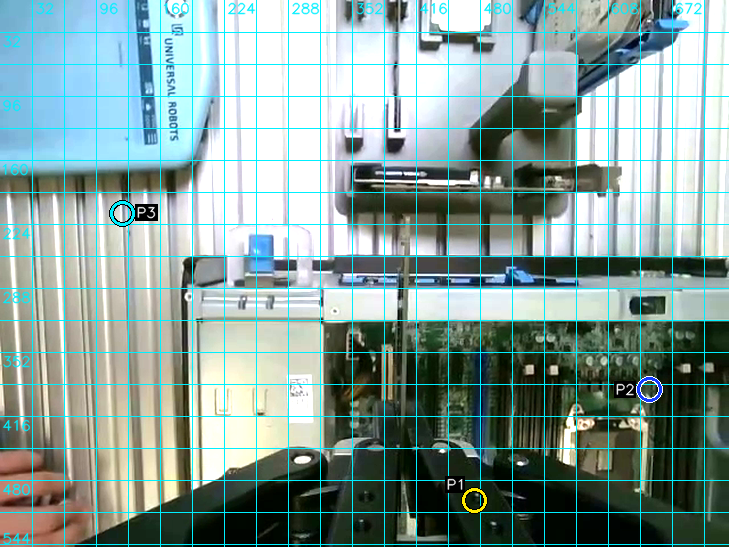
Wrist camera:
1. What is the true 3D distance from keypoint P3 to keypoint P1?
40.4 cm
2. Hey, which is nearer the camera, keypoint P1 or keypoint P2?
Keypoint P1
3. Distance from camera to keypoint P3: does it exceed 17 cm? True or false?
True
